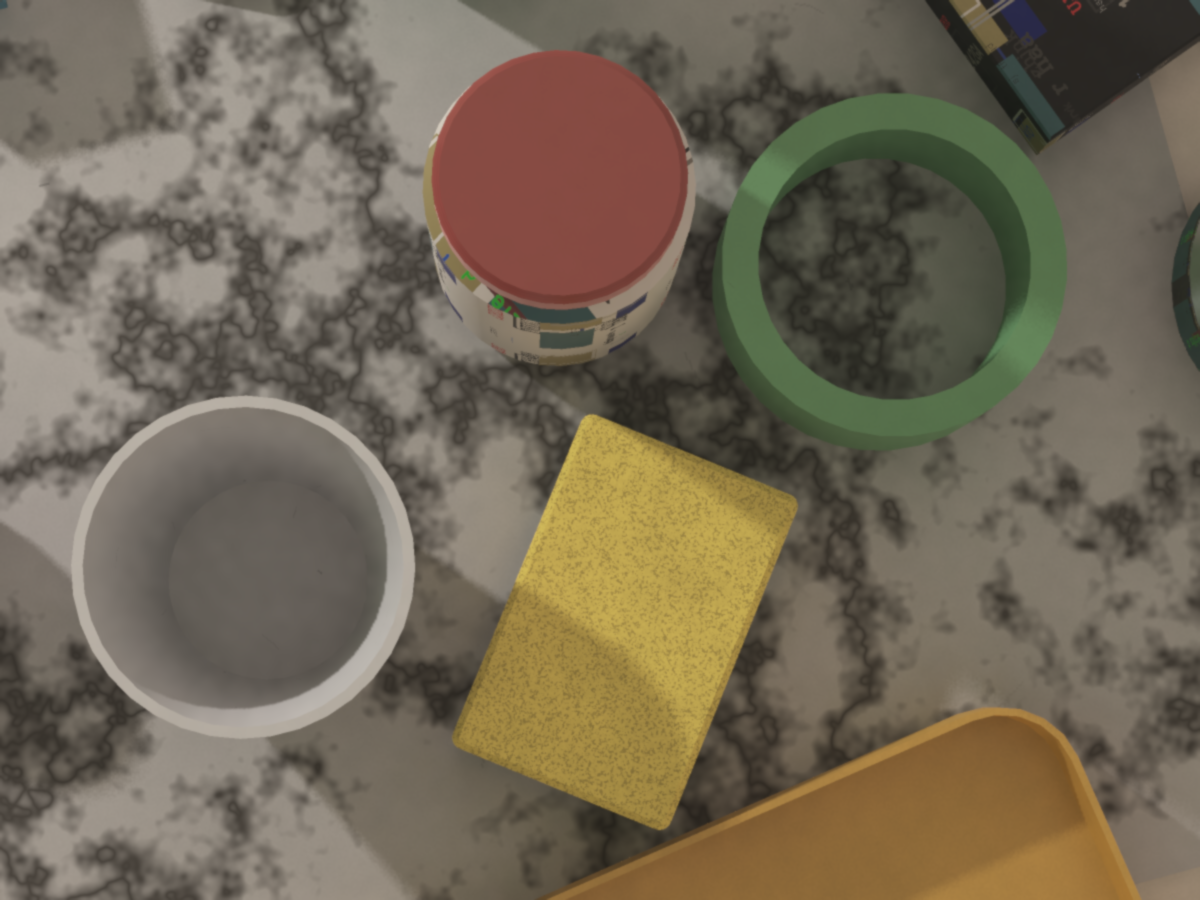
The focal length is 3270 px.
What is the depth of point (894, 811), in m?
0.942
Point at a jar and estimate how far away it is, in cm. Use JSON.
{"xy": [558, 206], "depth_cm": 83.0}
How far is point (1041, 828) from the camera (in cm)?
94.3
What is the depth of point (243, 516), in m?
0.944
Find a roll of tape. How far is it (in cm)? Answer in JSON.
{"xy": [956, 161], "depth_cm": 93.2}
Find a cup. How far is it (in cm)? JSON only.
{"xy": [243, 567], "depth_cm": 94.3}
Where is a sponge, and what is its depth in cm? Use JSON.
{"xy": [625, 622], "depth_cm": 91.3}
